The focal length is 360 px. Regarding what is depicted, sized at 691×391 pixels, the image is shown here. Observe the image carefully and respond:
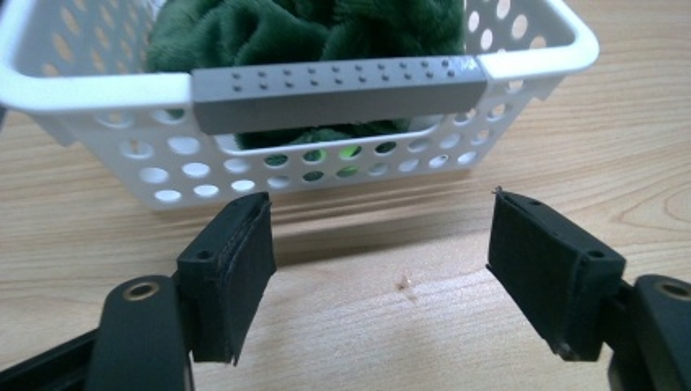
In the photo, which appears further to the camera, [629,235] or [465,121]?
[629,235]

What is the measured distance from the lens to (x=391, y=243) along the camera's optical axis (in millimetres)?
152

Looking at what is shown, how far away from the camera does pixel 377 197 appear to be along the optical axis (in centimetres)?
16.4

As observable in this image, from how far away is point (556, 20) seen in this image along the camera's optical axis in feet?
0.406

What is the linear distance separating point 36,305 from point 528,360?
0.181m

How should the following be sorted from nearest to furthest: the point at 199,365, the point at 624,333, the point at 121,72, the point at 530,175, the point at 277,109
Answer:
the point at 624,333, the point at 277,109, the point at 199,365, the point at 121,72, the point at 530,175

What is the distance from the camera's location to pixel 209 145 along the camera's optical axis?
11.5 cm

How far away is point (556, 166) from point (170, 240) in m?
0.190

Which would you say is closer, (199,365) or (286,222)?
(199,365)

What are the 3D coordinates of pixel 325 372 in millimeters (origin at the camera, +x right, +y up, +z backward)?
(-7, -62, -124)

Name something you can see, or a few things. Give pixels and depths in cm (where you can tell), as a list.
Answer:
- basket (520,44)
- green cloth (284,31): 14.1 cm

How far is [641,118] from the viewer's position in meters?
0.212

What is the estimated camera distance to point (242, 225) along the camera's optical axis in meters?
0.081

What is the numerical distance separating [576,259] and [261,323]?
10.4 centimetres

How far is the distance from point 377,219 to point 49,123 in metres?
0.117

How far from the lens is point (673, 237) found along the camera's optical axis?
16.7cm

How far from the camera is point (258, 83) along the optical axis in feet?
0.290

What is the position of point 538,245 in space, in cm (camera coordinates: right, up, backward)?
(4.4, -1.1, -8.1)
